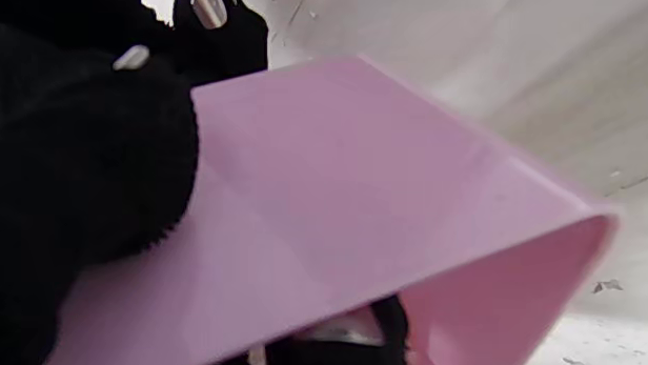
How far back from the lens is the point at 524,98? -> 0.249 metres
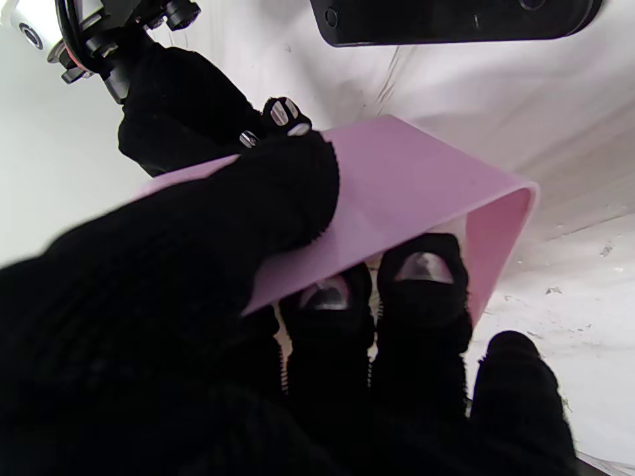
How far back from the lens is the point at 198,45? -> 0.429 metres
